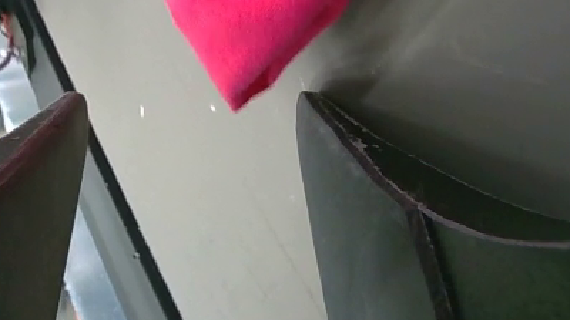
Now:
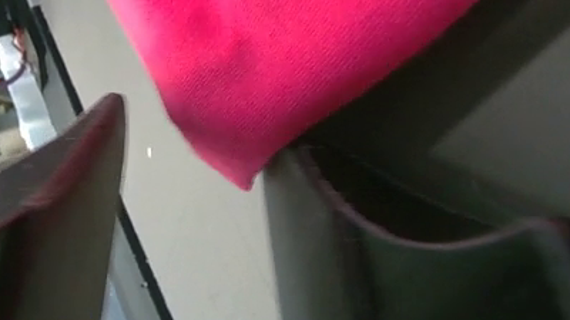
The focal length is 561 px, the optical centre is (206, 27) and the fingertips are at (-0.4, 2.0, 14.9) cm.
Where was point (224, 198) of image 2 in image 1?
[226, 143]
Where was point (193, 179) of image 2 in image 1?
[192, 130]
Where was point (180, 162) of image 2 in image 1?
[174, 112]
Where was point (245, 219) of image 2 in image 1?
[252, 167]
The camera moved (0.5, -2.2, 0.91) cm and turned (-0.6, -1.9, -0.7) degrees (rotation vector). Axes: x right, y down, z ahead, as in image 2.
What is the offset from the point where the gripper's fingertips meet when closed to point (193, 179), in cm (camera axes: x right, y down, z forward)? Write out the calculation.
In image 1: (192, 130)
Lens distortion: small
Corrected for the turn = (192, 130) rotated by (0.6, 1.9, 0.7) degrees = (209, 124)
Parallax in y = 124 - 179 = -55 px
Pixels from centre = 124 - 27 = 97 px
Depth = (focal length * move down - pixels from centre * move ahead) / parallax = (561 * (-2.2) - 97 * 0.91) / (-55) = (-1234.2 - 88.27) / (-55) = -1322.47 / (-55) = 24.0 cm
Right of the camera = (x - centre x) * depth / focal length = (193 - 206) * 24.0 / 561 = -0.6 cm
Down from the camera = (y - centre y) * depth / focal length = (179 - 27) * 24.0 / 561 = 6.5 cm
From the fingertips = (right, down, depth) - fingertips = (-0.6, 6.5, 24.0) - (-0.4, 2.0, 14.9) = (-0.2, 4.5, 9.1) cm
If I closed now, would that point be between the fingertips? no
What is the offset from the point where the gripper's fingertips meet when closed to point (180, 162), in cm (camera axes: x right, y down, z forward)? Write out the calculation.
In image 1: (174, 112)
Lens distortion: small
Corrected for the turn = (174, 112) rotated by (0.6, 1.9, 0.7) degrees = (192, 106)
Parallax in y = 106 - 162 = -56 px
Pixels from centre = 106 - 27 = 79 px
Depth = (focal length * move down - pixels from centre * move ahead) / parallax = (561 * (-2.2) - 79 * 0.91) / (-56) = (-1234.2 - 71.89) / (-56) = -1306.09 / (-56) = 23.3 cm
Right of the camera = (x - centre x) * depth / focal length = (180 - 206) * 23.3 / 561 = -1.1 cm
Down from the camera = (y - centre y) * depth / focal length = (162 - 27) * 23.3 / 561 = 5.6 cm
From the fingertips = (right, down, depth) - fingertips = (-1.1, 5.6, 23.3) - (-0.4, 2.0, 14.9) = (-0.7, 3.6, 8.4) cm
If I closed now, would that point be between the fingertips? no
